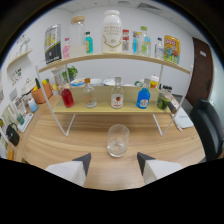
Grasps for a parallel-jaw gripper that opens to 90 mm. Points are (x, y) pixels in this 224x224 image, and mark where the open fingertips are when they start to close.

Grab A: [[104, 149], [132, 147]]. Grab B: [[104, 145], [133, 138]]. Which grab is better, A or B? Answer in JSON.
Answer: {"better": "B", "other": "slips"}

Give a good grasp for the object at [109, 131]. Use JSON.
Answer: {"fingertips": [[105, 136], [132, 138]]}

